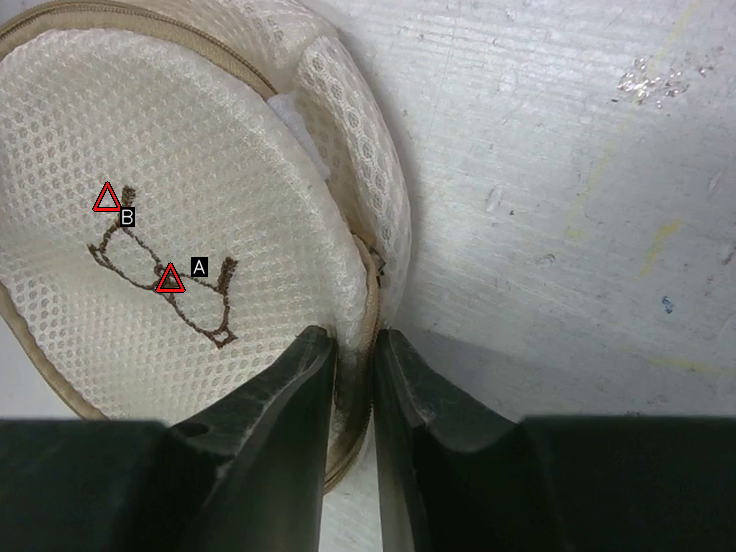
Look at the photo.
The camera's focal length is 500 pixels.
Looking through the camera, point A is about 0.161 meters away.
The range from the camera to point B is 0.155 meters.
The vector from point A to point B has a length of 0.032 meters.
